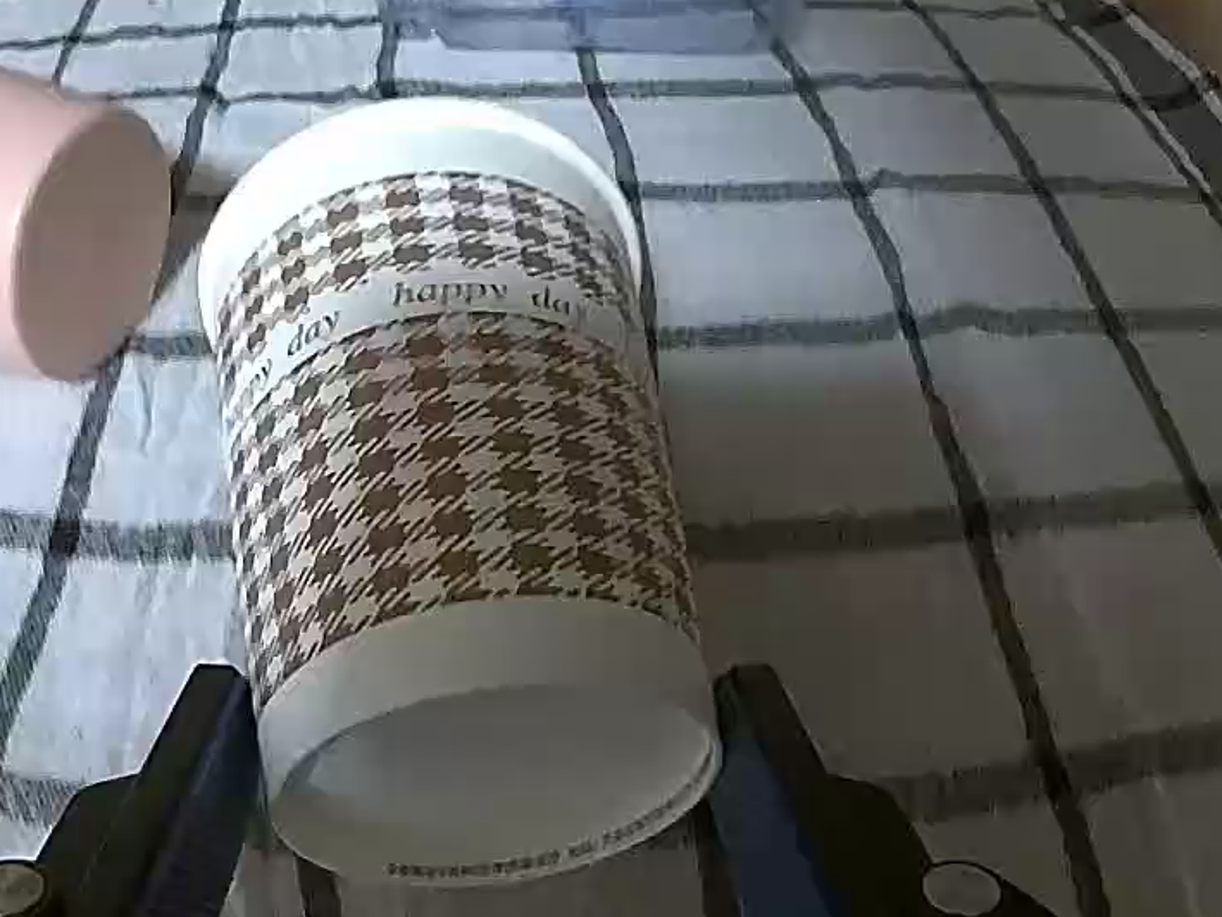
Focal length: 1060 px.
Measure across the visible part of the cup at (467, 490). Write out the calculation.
True size ≈ 5.1 cm
Edge pixels: (232, 522), (669, 463)
Apparent size = sqrt((669 - 232)^2 + (522 - 463)^2) = 441 px
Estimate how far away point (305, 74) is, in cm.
29.7
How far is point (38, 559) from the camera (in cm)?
18.2
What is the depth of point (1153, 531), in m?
0.175
